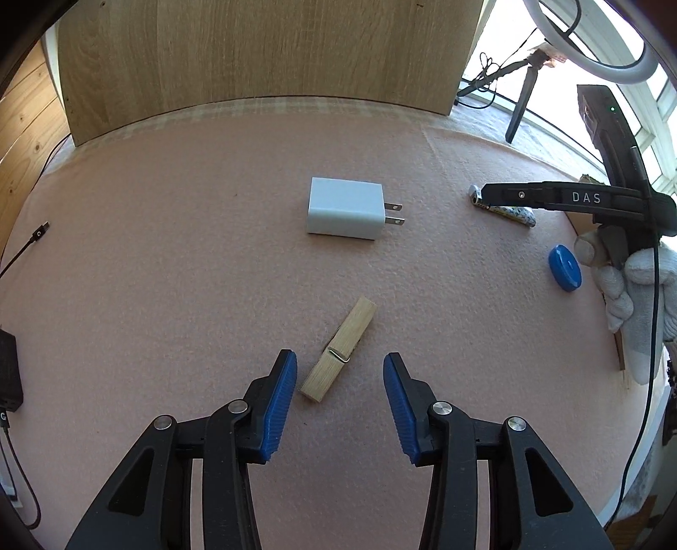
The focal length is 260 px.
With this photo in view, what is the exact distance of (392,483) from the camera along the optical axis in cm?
11.0

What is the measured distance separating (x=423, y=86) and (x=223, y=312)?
0.343 m

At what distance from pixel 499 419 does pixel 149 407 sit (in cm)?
21.3

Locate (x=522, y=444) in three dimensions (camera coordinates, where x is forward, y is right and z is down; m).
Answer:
(0.053, 0.055, 0.047)

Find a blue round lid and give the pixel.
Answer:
[564, 268]

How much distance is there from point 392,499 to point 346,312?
0.113 metres

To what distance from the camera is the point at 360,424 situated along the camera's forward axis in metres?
0.123

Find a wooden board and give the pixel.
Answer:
(262, 55)

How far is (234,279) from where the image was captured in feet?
0.474

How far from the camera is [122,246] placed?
0.456ft

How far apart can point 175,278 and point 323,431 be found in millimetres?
124

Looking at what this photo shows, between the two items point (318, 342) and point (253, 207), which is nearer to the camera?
point (318, 342)

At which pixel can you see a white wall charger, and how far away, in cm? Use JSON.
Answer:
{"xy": [344, 208], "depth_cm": 14.9}

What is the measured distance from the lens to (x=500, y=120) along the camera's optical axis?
0.342 metres

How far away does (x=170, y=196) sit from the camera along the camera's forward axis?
162 mm

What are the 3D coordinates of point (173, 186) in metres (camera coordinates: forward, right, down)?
(0.166, -0.134, -0.082)

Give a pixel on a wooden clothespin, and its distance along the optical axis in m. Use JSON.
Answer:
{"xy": [339, 350], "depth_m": 0.125}

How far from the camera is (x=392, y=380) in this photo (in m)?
0.102

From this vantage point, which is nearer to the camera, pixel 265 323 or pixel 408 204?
pixel 265 323

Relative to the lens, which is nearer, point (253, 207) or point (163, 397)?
point (163, 397)

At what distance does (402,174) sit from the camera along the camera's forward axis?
20.5 cm
